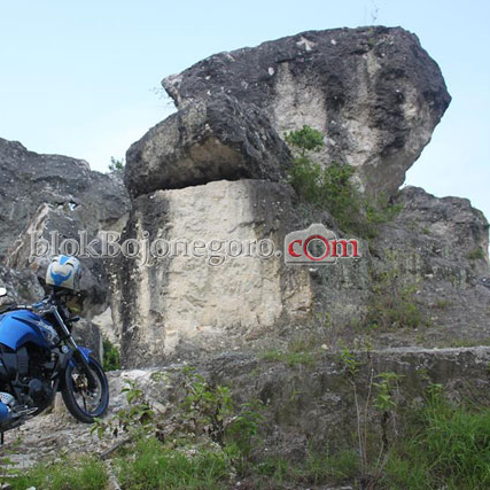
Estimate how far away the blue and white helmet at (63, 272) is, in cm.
490.2
